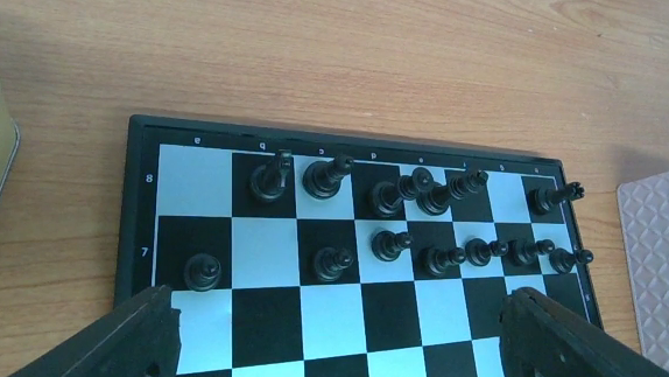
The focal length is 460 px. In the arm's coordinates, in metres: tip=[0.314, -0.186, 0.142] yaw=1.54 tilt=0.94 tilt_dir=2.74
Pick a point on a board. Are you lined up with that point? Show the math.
Board: at (386, 347)
Where the gripper would land if lowered vertically: (220, 336)
Gap right in the image: about 0.079 m
Gap up in the image: about -0.004 m
Image right, in the arm's axes = (cos(yaw), sin(yaw)) = (cos(1.54), sin(1.54)) = (0.031, 1.000)
Image up, in the arm's axes = (-sin(yaw), cos(yaw)) = (-1.000, 0.031)
Move = gap right * image right + gap up * image up = 0.079 * (0.031, 1.000) + (-0.004) * (-1.000, 0.031) = (0.006, 0.079) m
Target = tip + move = (0.314, -0.186) + (0.006, 0.079) = (0.320, -0.107) m
Length of the move = sqrt(0.006^2 + 0.079^2) = 0.079 m
Lined up (within 0.02 m)? 0.079 >= 0.02, so no
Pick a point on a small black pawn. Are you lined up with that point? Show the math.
Small black pawn: at (388, 243)
Where the gripper would land if lowered vertically: (220, 336)
Gap right in the image: about 0.077 m
Gap up in the image: about 0.044 m
Image right, in the arm's axes = (cos(yaw), sin(yaw)) = (cos(1.54), sin(1.54)) = (0.031, 1.000)
Image up, in the arm's axes = (-sin(yaw), cos(yaw)) = (-1.000, 0.031)
Move = gap right * image right + gap up * image up = 0.077 * (0.031, 1.000) + 0.044 * (-1.000, 0.031) = (-0.042, 0.078) m
Target = tip + move = (0.314, -0.186) + (-0.042, 0.078) = (0.272, -0.108) m
Length of the move = sqrt((-0.042)^2 + 0.078^2) = 0.089 m
Lined up (within 0.02 m)? 0.089 >= 0.02, so no
